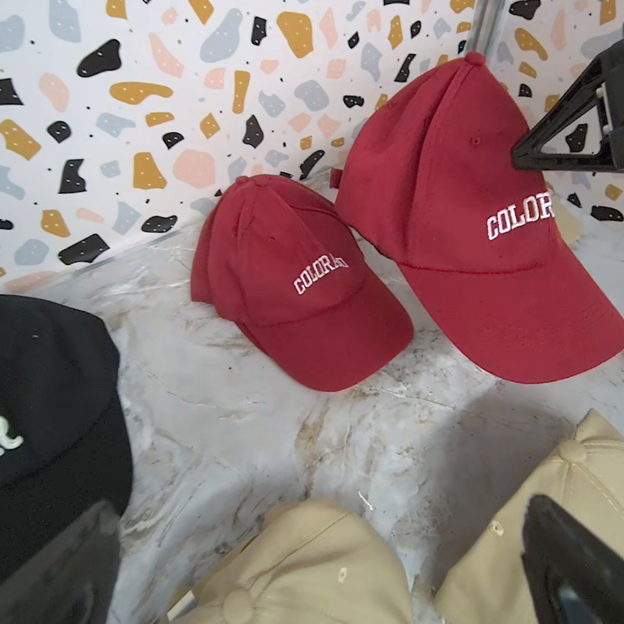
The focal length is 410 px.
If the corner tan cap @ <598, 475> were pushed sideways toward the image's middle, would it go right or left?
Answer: Left
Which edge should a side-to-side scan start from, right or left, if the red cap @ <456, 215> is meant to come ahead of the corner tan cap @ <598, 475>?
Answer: Left
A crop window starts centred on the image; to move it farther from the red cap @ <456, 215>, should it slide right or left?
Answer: Left
